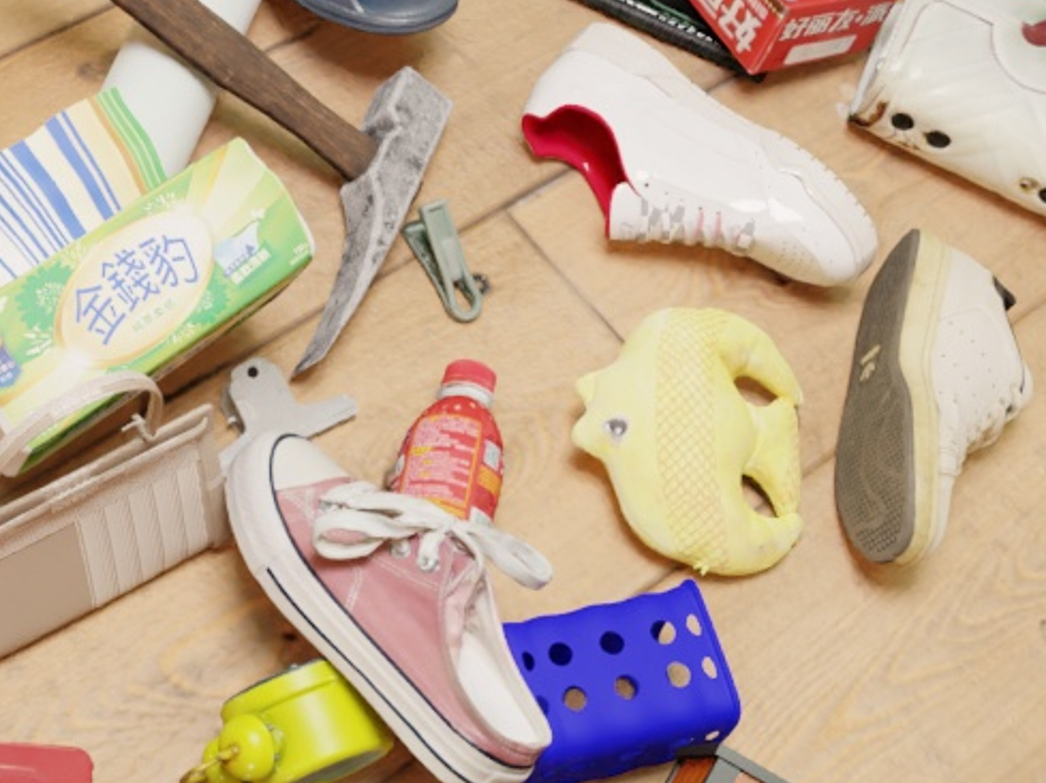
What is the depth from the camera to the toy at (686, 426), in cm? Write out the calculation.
Opposite edges: (703, 307), (703, 576)
Physical size parallel to the image plane ≈ 15.8 cm
Size in pixels = 576 - 307 = 269 px
Focal length ≈ 1960 px
Depth = focal length × physical size / size in pixels = 1960 × 15.8 / 269 = 115.1 cm
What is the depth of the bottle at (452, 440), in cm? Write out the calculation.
Opposite edges: (493, 370), (437, 507)
Physical size parallel to the image plane ≈ 8.3 cm
Size in pixels = √((493 - 437)² + (507 - 370)²) = 148 px
Depth = focal length × physical size / size in pixels = 1960 × 8.3 / 148 = 109.9 cm
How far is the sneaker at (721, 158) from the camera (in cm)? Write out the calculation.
Opposite edges: (539, 77), (847, 286)
Physical size parallel to the image plane ≈ 23.2 cm
Size in pixels = √((847 - 539)² + (286 - 77)²) = 372 px
Depth = focal length × physical size / size in pixels = 1960 × 23.2 / 372 = 122.2 cm
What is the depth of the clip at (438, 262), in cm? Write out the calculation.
Opposite edges: (418, 209), (476, 319)
Physical size parallel to the image plane ≈ 7.6 cm
Size in pixels = √((476 - 418)² + (319 - 209)²) = 124 px
Depth = focal length × physical size / size in pixels = 1960 × 7.6 / 124 = 120.1 cm
